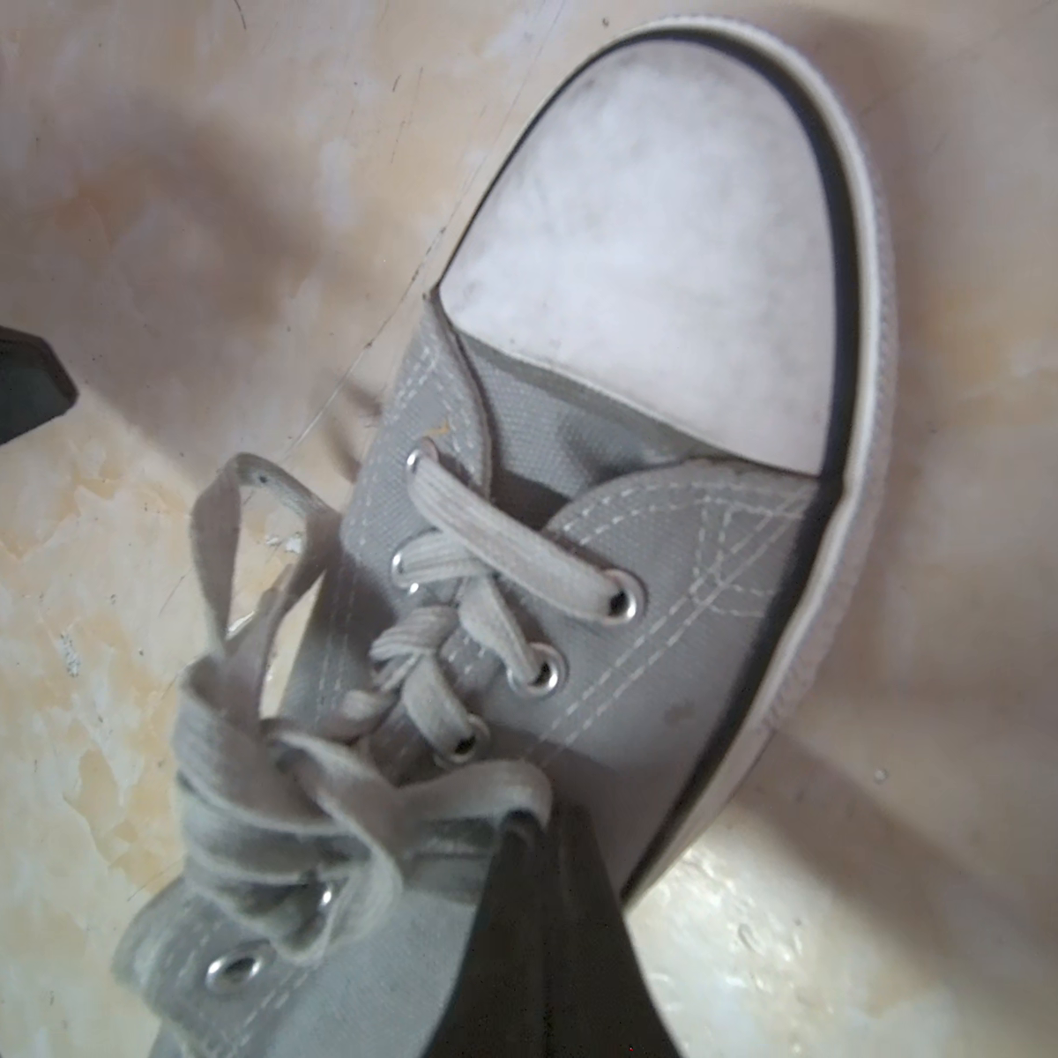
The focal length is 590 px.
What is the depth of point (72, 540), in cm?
21.8
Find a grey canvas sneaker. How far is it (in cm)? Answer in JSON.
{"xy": [590, 560], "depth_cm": 9.0}
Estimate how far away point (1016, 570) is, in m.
0.100
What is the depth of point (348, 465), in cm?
16.1
